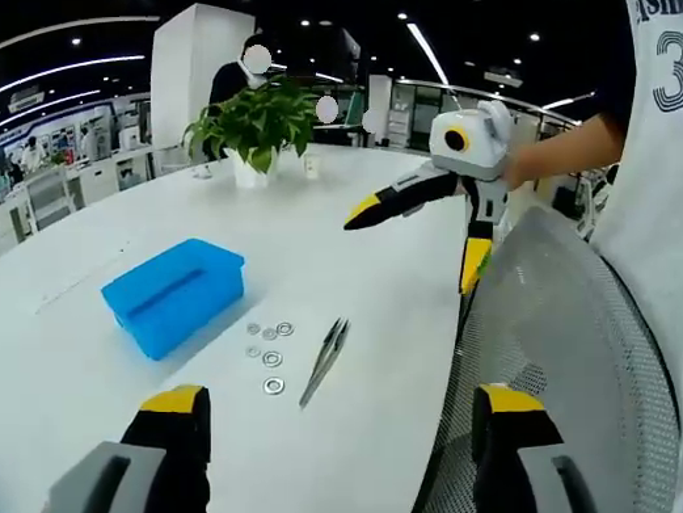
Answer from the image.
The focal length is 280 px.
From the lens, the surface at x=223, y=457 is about 16.0 cm away.
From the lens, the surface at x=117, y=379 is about 19.5 cm away.
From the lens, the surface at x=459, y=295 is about 37.1 cm away.
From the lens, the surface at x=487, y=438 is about 6.9 cm away.
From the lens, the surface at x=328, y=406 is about 21.5 cm away.
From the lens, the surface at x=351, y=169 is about 105.9 cm away.
